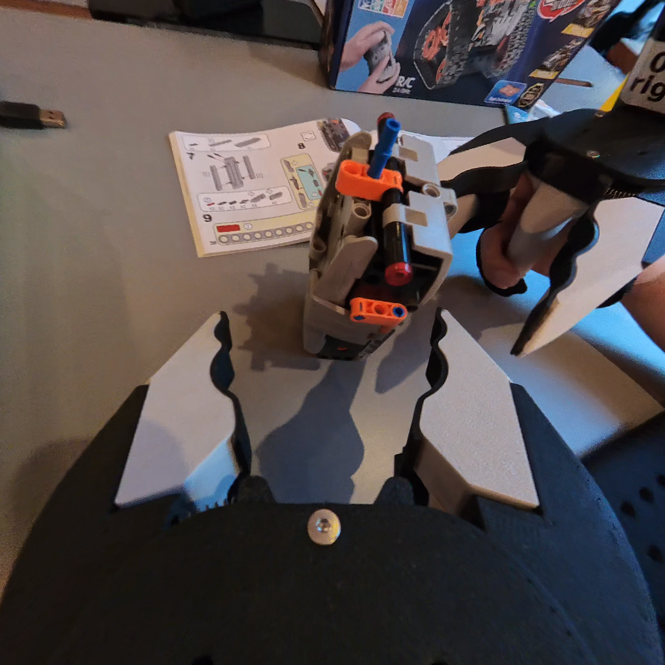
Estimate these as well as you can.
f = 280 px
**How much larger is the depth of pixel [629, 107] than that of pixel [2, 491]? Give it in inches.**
1.3 inches

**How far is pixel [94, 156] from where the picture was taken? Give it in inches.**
8.1 inches

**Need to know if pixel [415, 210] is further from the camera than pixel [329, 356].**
nope

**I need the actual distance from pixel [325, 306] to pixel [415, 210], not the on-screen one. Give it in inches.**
2.0 inches

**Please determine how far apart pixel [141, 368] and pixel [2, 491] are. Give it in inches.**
2.8 inches

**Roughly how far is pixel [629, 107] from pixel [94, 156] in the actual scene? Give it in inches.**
13.6 inches

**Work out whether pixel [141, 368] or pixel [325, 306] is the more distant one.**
pixel [141, 368]

